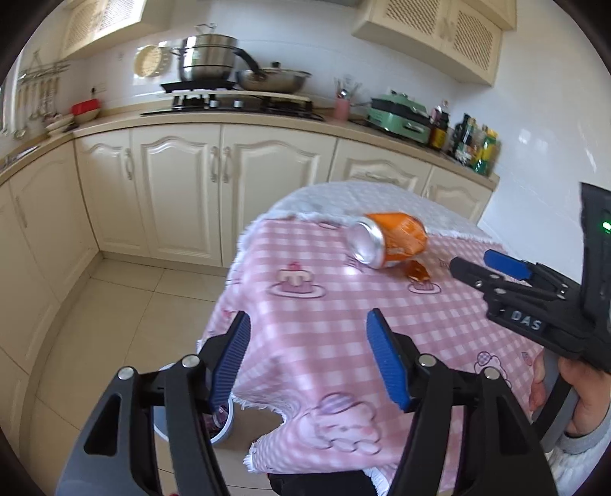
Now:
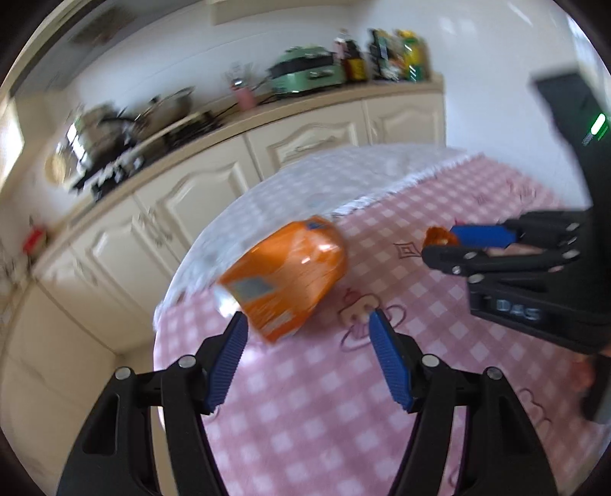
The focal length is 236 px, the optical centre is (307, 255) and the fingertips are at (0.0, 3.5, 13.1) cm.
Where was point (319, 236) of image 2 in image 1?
[419, 226]
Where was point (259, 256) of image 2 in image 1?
[377, 219]
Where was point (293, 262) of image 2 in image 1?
[400, 231]
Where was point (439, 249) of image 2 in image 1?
[468, 265]
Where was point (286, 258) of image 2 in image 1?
[396, 227]
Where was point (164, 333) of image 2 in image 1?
[272, 233]
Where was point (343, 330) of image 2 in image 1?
[409, 282]
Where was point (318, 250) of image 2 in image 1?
[416, 231]
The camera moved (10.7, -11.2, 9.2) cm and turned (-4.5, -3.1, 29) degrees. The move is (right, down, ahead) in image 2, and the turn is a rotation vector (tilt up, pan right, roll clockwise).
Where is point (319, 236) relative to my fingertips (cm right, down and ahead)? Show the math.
Match in image 1: (419, 226)
Lens distortion: too large to triangulate
Estimated depth ~ 17.0 cm
Right of the camera = (x - centre x) * depth / focal length = (319 - 307) * 17.0 / 236 = 0.9 cm
Down from the camera = (y - centre y) * depth / focal length = (236 - 255) * 17.0 / 236 = -1.4 cm
Offset = (right, down, depth) - fingertips = (0.9, -1.4, 17.0) - (0.0, 3.5, 13.1) = (0.9, -4.9, 3.9) cm
Would closing now pinch that exact spot? no
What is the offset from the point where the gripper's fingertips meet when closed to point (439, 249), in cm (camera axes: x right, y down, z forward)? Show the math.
Match in image 1: (468, 265)
Lens distortion: too large to triangulate
Estimated depth ~ 14.2 cm
Right of the camera ~ 8.9 cm
Down from the camera ~ -0.4 cm
Offset = (right, down, depth) - fingertips = (8.9, -0.4, 14.2) - (0.0, 3.5, 13.1) = (8.9, -3.9, 1.1) cm
Would closing now pinch that exact spot? no
